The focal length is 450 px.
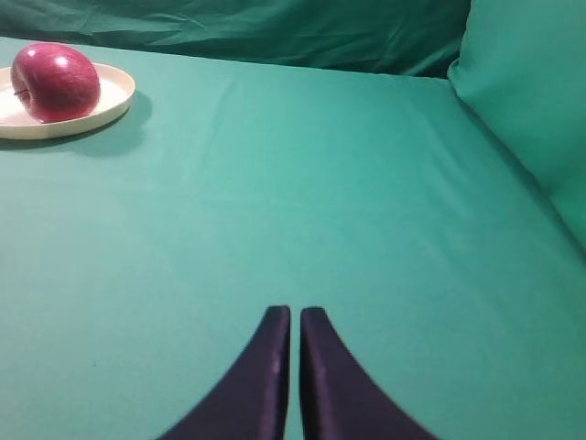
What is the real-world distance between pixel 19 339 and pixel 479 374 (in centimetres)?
25.7

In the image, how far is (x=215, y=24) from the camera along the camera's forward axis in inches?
24.46

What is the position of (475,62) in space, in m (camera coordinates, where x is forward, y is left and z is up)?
(0.540, -0.218, 0.178)

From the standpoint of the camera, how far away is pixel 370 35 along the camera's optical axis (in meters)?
0.639

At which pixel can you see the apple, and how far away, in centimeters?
[55,82], 41.7 centimeters

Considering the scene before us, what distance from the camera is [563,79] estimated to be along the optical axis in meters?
0.379

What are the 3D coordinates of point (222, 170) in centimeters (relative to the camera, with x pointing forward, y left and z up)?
(40.9, 6.3, 3.9)

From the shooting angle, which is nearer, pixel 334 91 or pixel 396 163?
pixel 396 163

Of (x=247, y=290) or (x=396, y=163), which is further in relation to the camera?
(x=396, y=163)

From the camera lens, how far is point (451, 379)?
255mm

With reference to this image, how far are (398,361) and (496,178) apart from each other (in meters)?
0.252

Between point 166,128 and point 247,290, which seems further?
point 166,128

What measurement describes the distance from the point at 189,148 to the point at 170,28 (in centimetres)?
27.6

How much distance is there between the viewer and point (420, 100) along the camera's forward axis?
579 mm

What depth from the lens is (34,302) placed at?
27.2 centimetres

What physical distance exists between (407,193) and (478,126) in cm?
19.1

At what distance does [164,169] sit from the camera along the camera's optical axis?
400 millimetres

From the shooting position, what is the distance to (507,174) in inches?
17.54
